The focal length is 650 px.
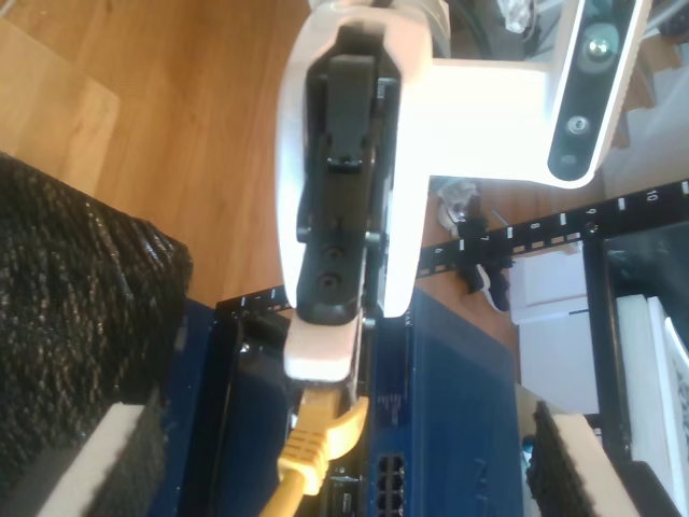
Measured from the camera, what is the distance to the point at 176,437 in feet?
2.202

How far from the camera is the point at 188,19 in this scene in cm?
209.7

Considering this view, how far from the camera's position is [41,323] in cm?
52.2

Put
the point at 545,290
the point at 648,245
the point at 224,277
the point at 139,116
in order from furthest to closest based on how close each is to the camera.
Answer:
the point at 545,290 > the point at 224,277 > the point at 139,116 > the point at 648,245

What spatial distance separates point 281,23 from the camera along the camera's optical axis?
252.6cm

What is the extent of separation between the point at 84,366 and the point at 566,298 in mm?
3657

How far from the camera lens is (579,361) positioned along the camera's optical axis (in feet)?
12.072

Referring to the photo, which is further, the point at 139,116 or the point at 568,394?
the point at 568,394

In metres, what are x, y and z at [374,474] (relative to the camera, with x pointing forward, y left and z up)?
(0.526, -0.017, -0.174)

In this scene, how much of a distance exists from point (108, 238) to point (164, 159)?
1.377 m

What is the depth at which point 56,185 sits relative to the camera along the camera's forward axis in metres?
0.553

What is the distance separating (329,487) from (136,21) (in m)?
1.727

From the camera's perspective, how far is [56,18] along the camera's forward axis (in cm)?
168.3

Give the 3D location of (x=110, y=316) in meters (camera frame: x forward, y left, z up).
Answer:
(0.572, 0.210, -0.052)

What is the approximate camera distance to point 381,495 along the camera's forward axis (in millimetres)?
516

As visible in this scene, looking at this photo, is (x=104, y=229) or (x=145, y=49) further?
(x=145, y=49)

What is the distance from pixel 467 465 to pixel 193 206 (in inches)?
59.74
